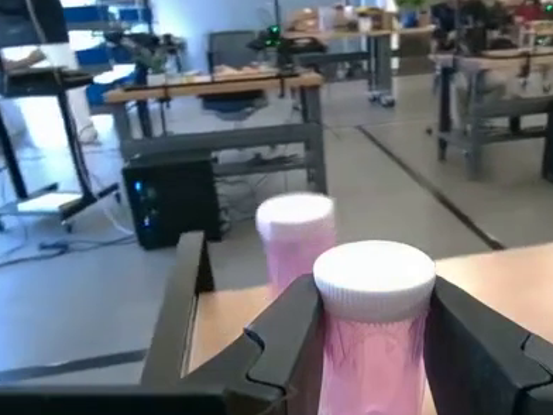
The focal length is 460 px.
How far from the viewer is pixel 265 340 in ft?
0.235

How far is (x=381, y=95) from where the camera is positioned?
4757mm

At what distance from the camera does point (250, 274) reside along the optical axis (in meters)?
2.218

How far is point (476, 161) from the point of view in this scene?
299.8 centimetres

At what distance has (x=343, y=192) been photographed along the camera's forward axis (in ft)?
9.918

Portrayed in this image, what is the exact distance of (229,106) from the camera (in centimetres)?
316.7

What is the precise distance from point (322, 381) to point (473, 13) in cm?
350.8

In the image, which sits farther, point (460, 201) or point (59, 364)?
point (460, 201)

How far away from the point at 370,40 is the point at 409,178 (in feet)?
7.144

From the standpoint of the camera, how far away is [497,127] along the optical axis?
129.89 inches

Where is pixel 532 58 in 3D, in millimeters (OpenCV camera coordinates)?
(1626, -951, 2726)

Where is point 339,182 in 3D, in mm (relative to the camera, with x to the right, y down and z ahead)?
(450, -173, 3202)

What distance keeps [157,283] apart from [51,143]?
2.601 metres

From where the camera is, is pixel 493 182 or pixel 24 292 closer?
pixel 24 292

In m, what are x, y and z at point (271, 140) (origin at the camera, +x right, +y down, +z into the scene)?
(-0.020, -0.395, 2.742)

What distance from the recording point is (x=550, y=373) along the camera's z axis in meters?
0.057

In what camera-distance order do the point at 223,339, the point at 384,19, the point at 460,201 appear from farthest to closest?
the point at 384,19 → the point at 460,201 → the point at 223,339

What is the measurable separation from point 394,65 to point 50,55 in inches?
123.91

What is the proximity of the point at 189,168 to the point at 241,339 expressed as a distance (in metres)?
2.485

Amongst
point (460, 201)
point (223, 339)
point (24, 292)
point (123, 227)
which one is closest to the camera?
point (223, 339)

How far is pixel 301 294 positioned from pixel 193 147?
8.834 feet

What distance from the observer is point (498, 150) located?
3468 mm

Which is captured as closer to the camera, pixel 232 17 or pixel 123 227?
pixel 123 227
